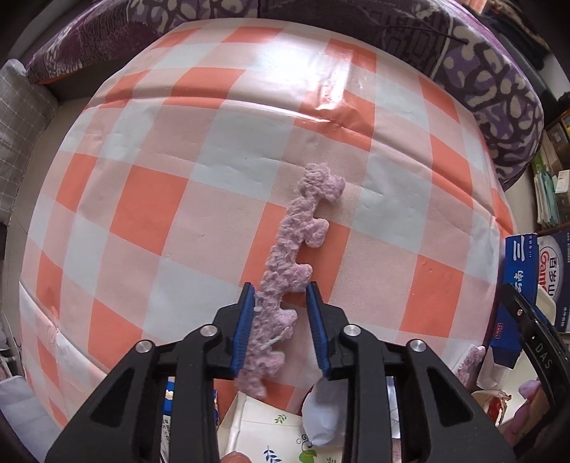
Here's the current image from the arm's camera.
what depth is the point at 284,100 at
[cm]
13.9
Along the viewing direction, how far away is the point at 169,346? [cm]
7.2
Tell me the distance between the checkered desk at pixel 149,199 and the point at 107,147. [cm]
8.4
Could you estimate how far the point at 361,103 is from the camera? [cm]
14.4
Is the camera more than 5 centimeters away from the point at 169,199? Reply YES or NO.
YES.
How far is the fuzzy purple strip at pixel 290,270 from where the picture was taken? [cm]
12.1
